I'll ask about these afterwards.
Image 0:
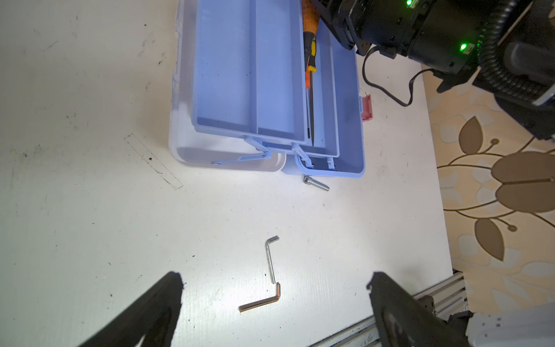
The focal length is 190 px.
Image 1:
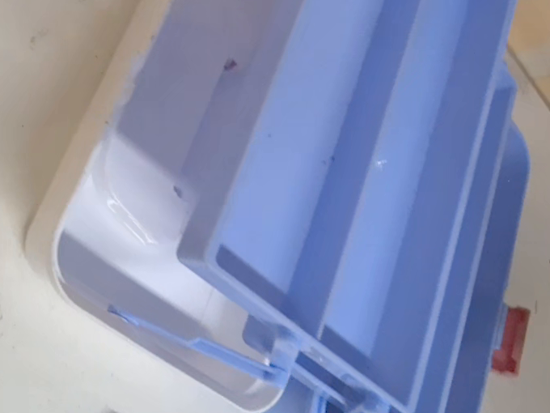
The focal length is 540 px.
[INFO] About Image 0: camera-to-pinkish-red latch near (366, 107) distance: 38 cm
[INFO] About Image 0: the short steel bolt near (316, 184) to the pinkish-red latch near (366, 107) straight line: 17 cm
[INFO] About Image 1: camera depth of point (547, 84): 75 cm
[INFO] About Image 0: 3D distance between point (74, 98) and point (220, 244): 25 cm
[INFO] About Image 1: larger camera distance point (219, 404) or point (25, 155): point (219, 404)
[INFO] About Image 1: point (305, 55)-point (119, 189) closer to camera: point (305, 55)
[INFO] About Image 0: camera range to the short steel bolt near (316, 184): 38 cm
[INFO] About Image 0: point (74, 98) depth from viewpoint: 23 cm
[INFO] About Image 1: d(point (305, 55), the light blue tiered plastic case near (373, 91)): 4 cm
